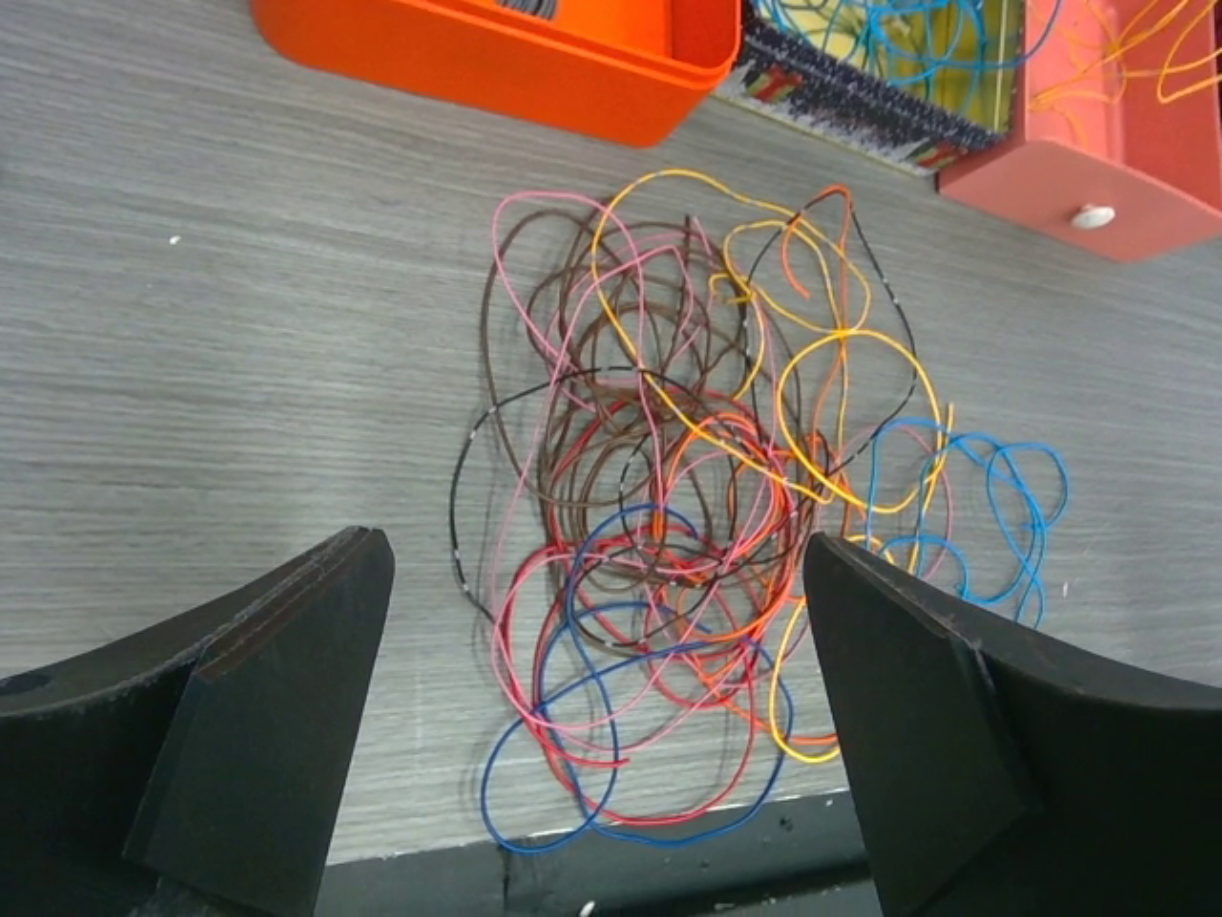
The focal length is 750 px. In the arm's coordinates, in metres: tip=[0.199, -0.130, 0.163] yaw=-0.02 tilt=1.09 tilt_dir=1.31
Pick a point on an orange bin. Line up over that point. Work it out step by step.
Orange bin: pixel (617, 71)
Where the gripper would land: (428, 566)
Error right in the picture ≈ 0.053 m
Error up in the picture ≈ 0.190 m
Picture right, in the arm's axes = (cos(yaw), sin(yaw)) = (cos(-0.02), sin(-0.02)) = (1.000, -0.020)
Picture up, in the arm's axes = (-sin(yaw), cos(yaw)) = (0.020, 1.000)
Move = error right · picture right + error up · picture up = 0.053 · (1.000, -0.020) + 0.190 · (0.020, 1.000) = (0.057, 0.189) m
Target = tip + move = (0.199, -0.130) + (0.057, 0.189) = (0.256, 0.059) m
Distance to move = √(0.057² + 0.189²) = 0.197 m
Lined up before moving (within 0.02 m)? 0.197 ≥ 0.02, so no
